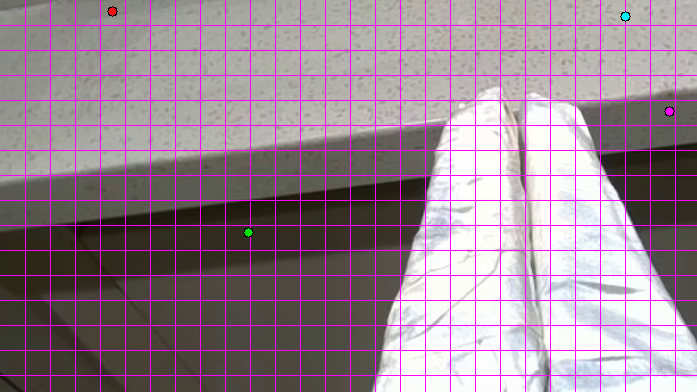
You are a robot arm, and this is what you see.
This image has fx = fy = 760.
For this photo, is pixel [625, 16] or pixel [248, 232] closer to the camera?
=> pixel [625, 16]
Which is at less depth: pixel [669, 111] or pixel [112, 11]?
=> pixel [669, 111]
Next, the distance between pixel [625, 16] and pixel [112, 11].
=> approx. 31.8 centimeters
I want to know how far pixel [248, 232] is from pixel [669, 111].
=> approx. 24.5 centimeters
